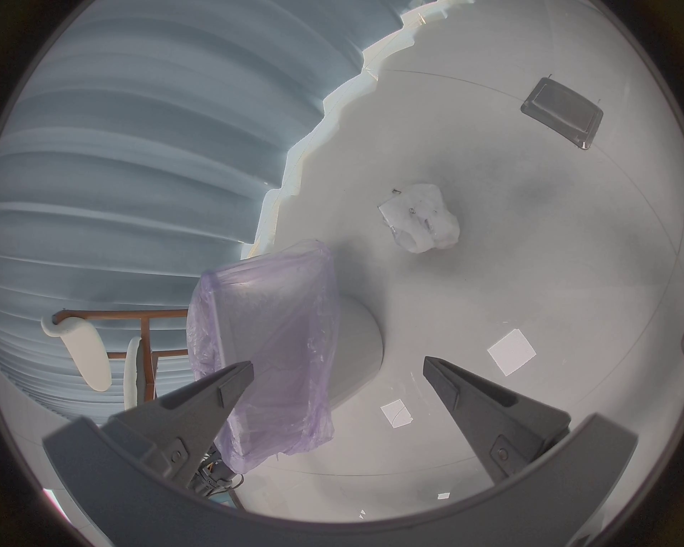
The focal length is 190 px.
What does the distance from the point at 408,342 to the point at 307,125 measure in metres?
0.575

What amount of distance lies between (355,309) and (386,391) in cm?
15.1

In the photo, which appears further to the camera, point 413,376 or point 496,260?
point 413,376

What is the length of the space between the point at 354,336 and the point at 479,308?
0.172 meters

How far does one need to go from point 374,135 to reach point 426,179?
17.6cm

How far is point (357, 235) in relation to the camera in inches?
13.63

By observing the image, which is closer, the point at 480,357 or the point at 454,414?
the point at 454,414

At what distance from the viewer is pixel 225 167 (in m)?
0.393

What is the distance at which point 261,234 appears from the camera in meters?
0.626

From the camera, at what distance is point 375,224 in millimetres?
320

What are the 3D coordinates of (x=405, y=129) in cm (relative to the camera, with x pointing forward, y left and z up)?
(28.6, -11.9, 27.0)

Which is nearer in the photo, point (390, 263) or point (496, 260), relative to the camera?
point (496, 260)

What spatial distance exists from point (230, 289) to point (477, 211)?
11.79 inches

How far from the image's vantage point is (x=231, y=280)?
14.8cm

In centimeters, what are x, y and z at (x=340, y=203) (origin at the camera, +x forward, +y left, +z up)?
(38.3, 0.3, 15.1)

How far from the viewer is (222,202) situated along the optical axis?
1.638 feet

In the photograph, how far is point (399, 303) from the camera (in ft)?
0.911

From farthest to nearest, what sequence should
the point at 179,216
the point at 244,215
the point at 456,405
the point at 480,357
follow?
the point at 244,215, the point at 179,216, the point at 480,357, the point at 456,405

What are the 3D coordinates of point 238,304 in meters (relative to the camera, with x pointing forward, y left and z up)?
(0.139, 0.085, -0.025)

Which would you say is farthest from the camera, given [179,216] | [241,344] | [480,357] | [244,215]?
[244,215]

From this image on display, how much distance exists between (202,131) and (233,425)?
583mm

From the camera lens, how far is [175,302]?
59.1cm

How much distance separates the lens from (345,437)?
31.1cm
